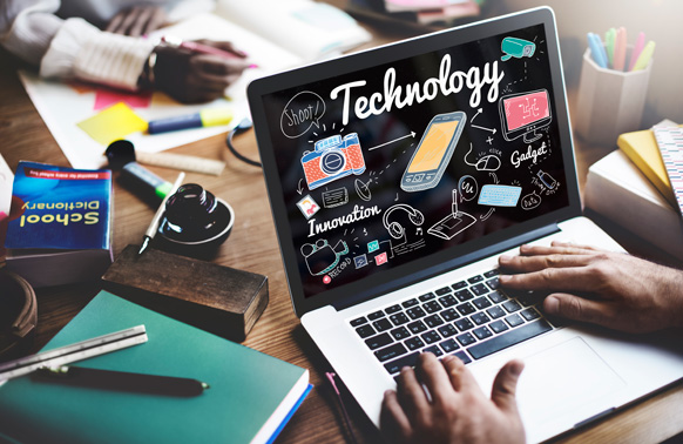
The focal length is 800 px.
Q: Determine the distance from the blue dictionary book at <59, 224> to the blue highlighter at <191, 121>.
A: about 0.342 m
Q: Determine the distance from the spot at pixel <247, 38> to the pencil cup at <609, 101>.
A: about 0.643 m
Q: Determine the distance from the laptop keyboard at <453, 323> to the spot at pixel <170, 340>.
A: about 0.289 m
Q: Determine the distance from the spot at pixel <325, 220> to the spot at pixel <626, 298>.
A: about 0.322 m
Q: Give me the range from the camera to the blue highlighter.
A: about 1.186 m
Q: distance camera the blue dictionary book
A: about 0.894 m
